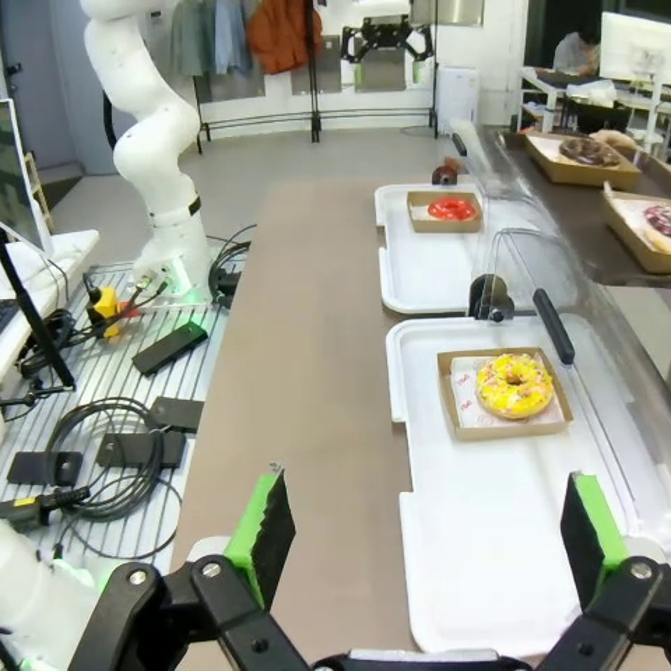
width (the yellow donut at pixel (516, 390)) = 9.3 centimetres
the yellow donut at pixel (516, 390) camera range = 59.4 centimetres
